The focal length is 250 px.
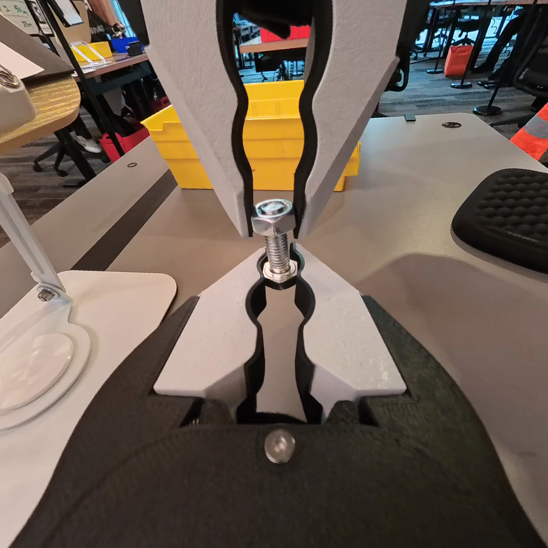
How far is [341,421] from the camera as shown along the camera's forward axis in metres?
0.056

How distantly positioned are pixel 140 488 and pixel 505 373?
0.755ft

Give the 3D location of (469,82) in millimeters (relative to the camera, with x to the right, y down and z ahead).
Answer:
(2649, -2588, 3268)

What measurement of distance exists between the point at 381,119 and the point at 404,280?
0.493 metres

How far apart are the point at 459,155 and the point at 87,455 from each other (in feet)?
1.774

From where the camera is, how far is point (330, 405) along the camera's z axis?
70 mm

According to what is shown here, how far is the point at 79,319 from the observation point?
0.244 metres

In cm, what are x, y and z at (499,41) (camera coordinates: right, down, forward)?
(294.6, -303.5, 313.9)

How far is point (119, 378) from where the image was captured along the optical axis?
0.067 meters

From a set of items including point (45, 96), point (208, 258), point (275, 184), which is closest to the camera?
point (45, 96)

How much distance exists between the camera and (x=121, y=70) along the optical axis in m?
2.062

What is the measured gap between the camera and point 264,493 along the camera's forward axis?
43 millimetres

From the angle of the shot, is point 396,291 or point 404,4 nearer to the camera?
point 404,4

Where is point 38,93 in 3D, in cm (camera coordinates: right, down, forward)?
(-15.6, -12.0, 16.9)

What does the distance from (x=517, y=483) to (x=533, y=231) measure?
225 millimetres

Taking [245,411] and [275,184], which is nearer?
[245,411]

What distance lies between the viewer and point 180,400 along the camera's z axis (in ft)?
0.202

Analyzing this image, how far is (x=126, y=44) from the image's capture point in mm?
2399

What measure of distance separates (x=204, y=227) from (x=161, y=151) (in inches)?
5.48

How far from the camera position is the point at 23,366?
207 millimetres

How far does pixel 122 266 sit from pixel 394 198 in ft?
1.178

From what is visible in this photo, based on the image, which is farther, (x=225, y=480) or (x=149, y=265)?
(x=149, y=265)

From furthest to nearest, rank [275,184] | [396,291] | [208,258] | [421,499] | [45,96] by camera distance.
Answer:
1. [275,184]
2. [208,258]
3. [396,291]
4. [45,96]
5. [421,499]
